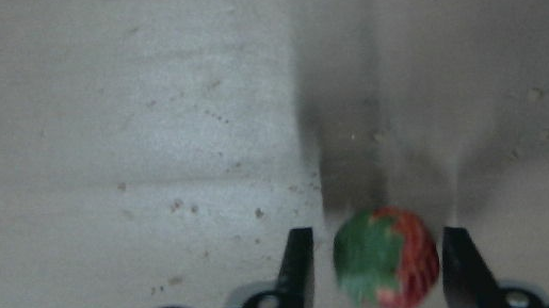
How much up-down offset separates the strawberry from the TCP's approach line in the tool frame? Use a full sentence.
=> The up/down offset of the strawberry from the tool axis, in the end effector's frame, is 1 cm up.
